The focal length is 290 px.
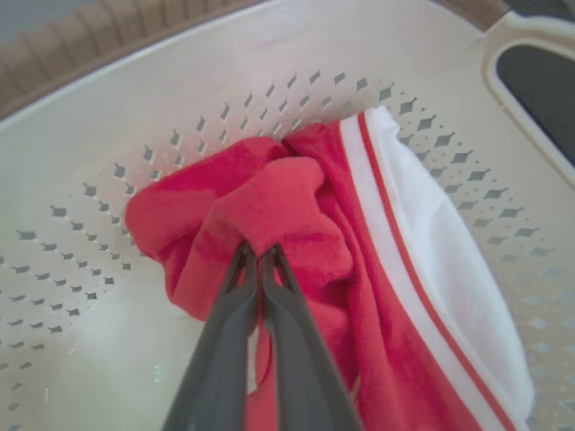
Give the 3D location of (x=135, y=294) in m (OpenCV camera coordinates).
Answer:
(-0.099, 0.051, 0.183)

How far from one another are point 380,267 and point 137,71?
120 mm

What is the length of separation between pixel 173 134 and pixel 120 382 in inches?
6.17

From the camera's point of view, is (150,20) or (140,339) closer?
(150,20)

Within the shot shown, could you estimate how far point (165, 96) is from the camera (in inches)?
3.97

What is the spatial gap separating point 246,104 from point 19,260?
11.6cm

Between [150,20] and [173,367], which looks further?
[173,367]

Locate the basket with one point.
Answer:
(61,155)

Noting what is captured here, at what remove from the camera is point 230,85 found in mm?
118

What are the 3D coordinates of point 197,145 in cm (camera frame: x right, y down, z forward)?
(-4.3, -3.3, 13.6)

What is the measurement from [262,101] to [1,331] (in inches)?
6.52

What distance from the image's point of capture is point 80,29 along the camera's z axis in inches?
2.56

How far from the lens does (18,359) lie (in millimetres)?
144

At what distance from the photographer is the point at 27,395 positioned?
0.148 metres

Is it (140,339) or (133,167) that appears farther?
(140,339)

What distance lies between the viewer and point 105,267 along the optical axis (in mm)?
158

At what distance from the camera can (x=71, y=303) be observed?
157mm

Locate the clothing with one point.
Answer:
(271, 198)

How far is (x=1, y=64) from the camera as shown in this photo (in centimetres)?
5.8
